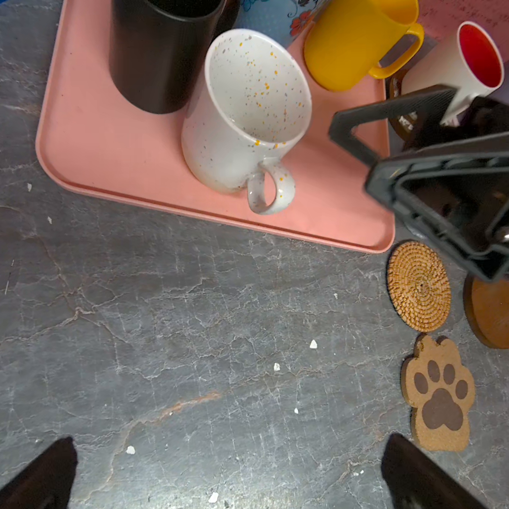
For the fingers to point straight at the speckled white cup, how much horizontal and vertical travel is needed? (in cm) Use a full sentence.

The sideways and vertical offset from the gripper's axis to the speckled white cup is 2.2 centimetres right and 8.6 centimetres up.

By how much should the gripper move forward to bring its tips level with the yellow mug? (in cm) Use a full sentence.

The approach-axis offset between the TCP and the yellow mug is 32.3 centimetres.

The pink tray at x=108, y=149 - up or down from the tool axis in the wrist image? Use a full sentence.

To face the pink tray head-on, the arm should shift in its camera frame up.

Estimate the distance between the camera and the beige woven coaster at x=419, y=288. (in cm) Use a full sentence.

The beige woven coaster has a depth from the camera of 39.1 centimetres.

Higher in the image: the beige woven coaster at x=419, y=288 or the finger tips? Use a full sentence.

In the image, the beige woven coaster at x=419, y=288 appears higher than the finger tips.

